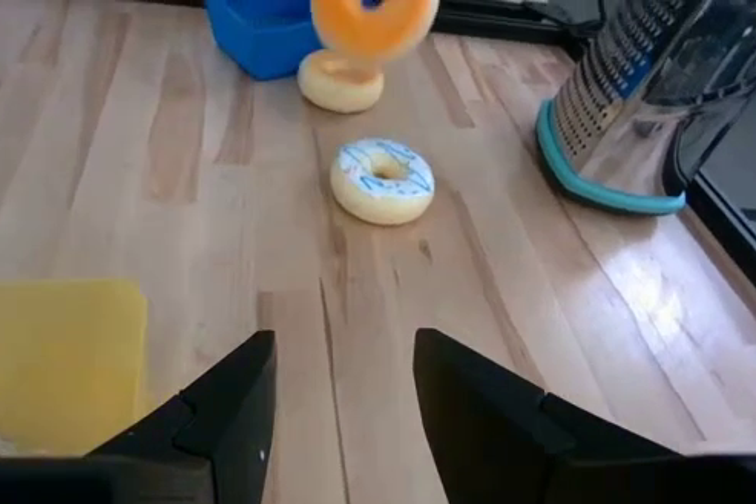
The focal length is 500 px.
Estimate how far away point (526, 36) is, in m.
0.637
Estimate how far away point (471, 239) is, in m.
0.391
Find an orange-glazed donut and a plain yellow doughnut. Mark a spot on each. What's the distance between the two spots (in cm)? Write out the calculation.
Orange-glazed donut: pixel (370, 32), depth ≈ 31.2 cm
Plain yellow doughnut: pixel (339, 85), depth ≈ 46.1 cm
Gap in the image plane ≈ 2.5 cm
Depth gap = 46.1 - 31.2 = 14.9 cm
Straight-line distance = √(gap in the image plane² + depth gap²) = √(2.5² + 14.9²) = 15.1 cm
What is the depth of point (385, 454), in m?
0.273
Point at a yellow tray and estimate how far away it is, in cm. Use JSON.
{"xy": [16, 353], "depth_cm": 26.8}
